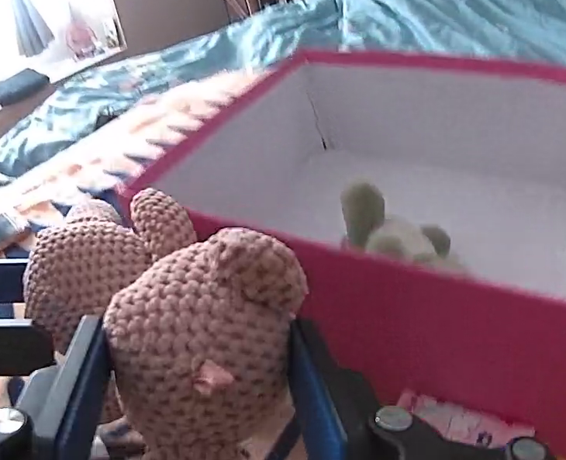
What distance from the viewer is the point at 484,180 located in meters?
0.38

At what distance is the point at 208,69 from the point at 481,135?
0.95 m

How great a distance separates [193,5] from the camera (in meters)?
2.63

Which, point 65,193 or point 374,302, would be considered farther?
point 65,193

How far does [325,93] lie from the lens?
1.402ft

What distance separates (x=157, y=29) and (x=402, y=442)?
278.0 centimetres

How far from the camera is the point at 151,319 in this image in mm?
99

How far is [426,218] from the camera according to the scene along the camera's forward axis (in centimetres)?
35.8

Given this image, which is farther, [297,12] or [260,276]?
[297,12]

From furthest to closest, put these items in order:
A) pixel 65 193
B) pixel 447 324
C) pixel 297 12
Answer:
pixel 297 12, pixel 65 193, pixel 447 324

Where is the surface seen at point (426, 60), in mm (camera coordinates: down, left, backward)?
(-134, -120, -358)

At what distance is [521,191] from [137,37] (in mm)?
2483

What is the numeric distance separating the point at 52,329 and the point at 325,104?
13.69 inches

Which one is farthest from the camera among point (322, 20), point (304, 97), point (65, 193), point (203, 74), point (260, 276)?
point (322, 20)

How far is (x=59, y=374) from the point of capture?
0.279 feet

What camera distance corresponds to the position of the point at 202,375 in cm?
9.5

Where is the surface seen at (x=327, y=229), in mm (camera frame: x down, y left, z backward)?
(-1, -35, -370)

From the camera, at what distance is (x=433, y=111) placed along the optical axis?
0.38 metres

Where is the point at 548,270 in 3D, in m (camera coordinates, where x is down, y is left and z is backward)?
(0.029, -0.187, -0.294)

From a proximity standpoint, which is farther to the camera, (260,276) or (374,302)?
(374,302)

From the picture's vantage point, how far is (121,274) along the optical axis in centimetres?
14.3

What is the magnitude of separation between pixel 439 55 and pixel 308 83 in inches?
5.04

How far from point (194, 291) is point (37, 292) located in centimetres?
7.3
